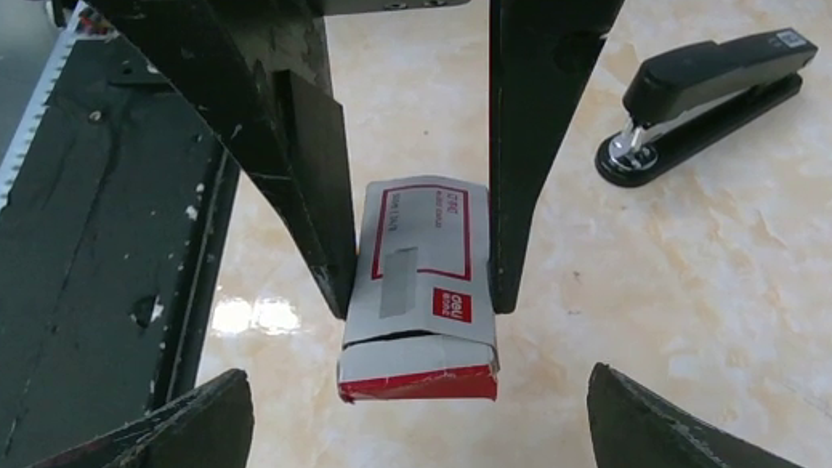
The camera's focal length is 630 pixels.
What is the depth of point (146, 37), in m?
0.100
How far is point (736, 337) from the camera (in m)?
0.321
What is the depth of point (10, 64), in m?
0.421
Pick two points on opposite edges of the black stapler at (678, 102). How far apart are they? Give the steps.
True span ≈ 14.2 cm
Edges: (598, 150), (798, 32)
Apparent span = √((798 − 598)² + (150 − 32)²) = 232 px
